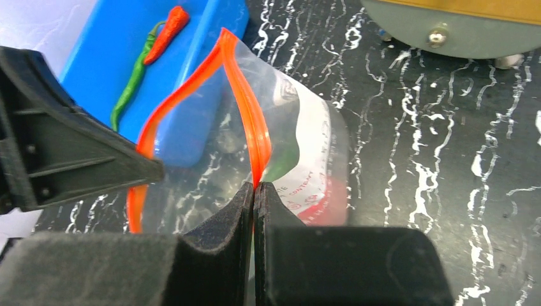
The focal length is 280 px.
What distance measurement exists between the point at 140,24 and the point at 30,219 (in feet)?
1.618

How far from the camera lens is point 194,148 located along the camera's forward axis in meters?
0.211

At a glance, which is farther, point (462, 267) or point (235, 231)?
point (462, 267)

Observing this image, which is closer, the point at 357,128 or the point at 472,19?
the point at 472,19

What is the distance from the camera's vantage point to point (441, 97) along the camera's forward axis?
0.363m

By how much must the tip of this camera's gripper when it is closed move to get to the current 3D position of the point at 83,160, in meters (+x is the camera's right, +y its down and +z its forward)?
(-0.120, -0.014, 0.039)

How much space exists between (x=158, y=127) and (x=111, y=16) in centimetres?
49.7

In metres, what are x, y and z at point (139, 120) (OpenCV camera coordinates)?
(-0.268, -0.073, 0.562)

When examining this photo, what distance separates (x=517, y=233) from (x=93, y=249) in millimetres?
389

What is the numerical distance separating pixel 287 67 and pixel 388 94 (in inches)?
6.80

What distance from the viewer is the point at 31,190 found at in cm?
17.0

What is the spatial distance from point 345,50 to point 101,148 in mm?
383

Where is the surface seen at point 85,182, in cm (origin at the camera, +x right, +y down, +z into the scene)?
(-13.0, 1.9, 19.3)

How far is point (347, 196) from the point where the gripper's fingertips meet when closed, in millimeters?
246

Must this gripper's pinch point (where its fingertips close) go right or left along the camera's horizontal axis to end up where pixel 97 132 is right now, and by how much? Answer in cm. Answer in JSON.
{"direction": "left", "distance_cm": 10.9}

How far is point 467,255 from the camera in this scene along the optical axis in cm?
29.9

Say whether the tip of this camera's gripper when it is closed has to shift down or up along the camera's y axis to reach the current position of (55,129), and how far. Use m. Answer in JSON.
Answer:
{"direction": "up", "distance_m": 0.034}

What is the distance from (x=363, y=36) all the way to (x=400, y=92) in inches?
4.69

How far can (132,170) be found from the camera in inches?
7.95

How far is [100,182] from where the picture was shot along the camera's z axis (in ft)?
0.646

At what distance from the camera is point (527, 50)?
0.291 meters

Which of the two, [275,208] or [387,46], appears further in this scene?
[387,46]

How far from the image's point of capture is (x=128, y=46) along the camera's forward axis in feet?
1.931

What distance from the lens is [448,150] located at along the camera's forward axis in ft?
1.115

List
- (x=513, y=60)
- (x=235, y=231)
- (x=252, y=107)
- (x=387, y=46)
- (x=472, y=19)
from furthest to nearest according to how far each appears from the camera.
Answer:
(x=387, y=46)
(x=513, y=60)
(x=472, y=19)
(x=252, y=107)
(x=235, y=231)

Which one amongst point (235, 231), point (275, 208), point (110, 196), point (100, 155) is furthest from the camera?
point (110, 196)

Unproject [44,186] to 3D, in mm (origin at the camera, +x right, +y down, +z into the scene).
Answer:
(-148, 20, 179)
